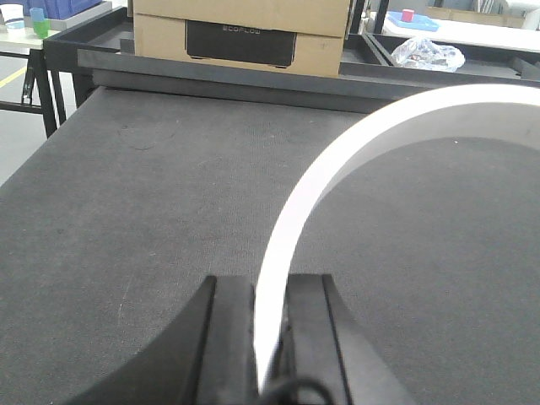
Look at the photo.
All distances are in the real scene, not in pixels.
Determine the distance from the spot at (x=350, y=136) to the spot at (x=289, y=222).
My estimate is 44 mm.
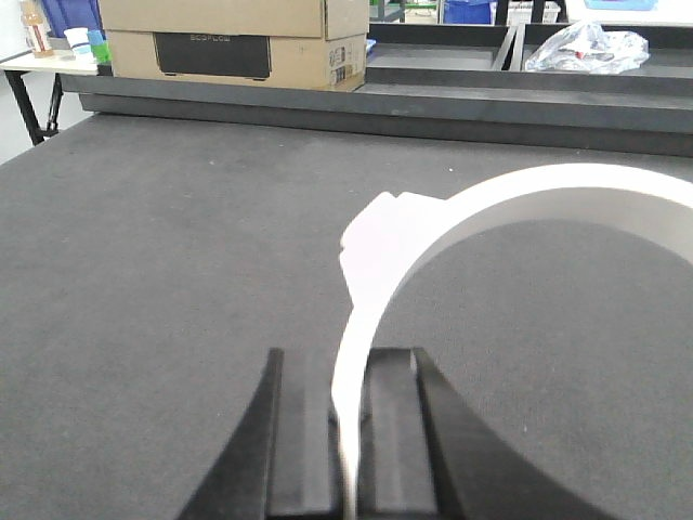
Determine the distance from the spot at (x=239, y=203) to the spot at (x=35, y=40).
My estimate is 1403 mm.
